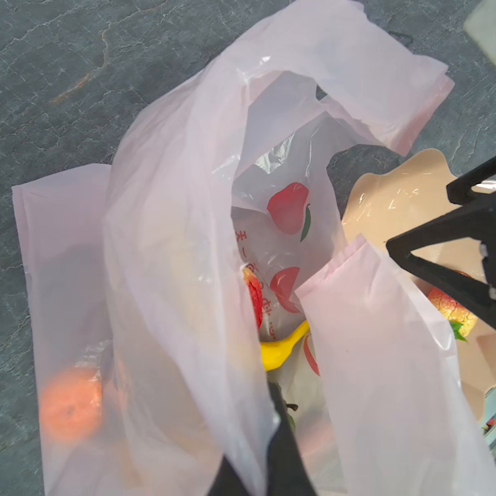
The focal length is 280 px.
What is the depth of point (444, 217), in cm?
14.0
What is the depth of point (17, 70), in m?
0.317
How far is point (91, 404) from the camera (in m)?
0.267
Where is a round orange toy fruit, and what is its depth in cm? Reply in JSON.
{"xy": [70, 400], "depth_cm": 26.6}
